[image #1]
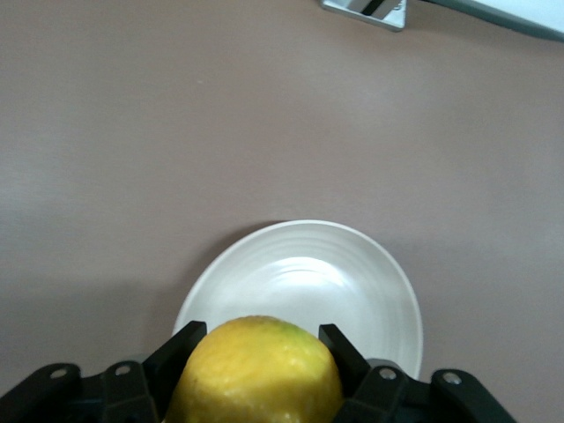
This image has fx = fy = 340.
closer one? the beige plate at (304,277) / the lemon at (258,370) the lemon
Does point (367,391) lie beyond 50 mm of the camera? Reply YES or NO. YES
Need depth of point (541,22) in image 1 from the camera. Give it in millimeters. 357 mm
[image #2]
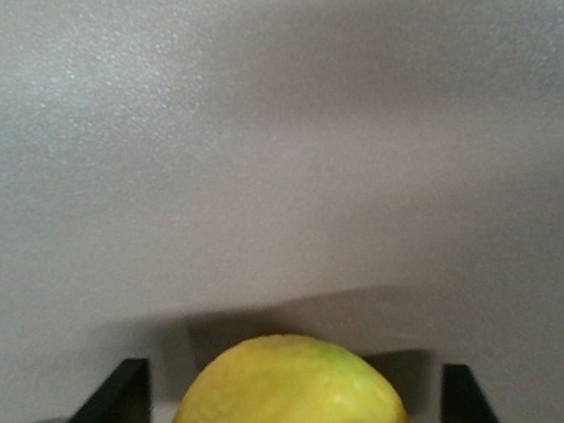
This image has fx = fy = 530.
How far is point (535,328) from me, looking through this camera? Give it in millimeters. 147 mm
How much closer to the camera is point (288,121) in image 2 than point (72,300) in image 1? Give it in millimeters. 93 mm
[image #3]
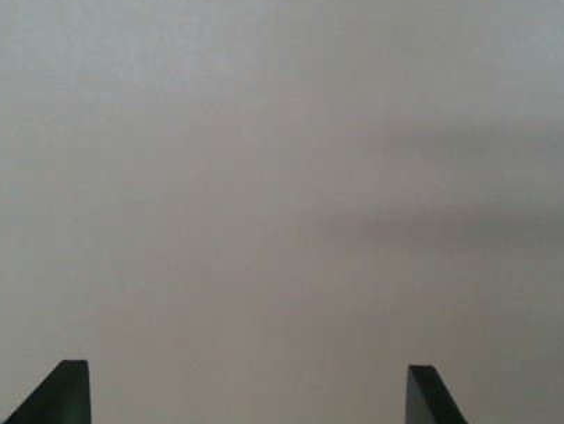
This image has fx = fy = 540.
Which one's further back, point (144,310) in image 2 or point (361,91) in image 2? point (144,310) in image 2
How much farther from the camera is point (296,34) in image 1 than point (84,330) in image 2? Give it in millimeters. 130 mm
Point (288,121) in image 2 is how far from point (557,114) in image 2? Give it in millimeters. 70 mm
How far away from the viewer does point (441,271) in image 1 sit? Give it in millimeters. 317 mm
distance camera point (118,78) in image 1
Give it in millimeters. 246 mm
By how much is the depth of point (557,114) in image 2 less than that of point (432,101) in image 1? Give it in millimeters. 192 mm
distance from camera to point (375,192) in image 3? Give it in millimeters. 585 mm
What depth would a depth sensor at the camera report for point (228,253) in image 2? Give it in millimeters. 148 mm
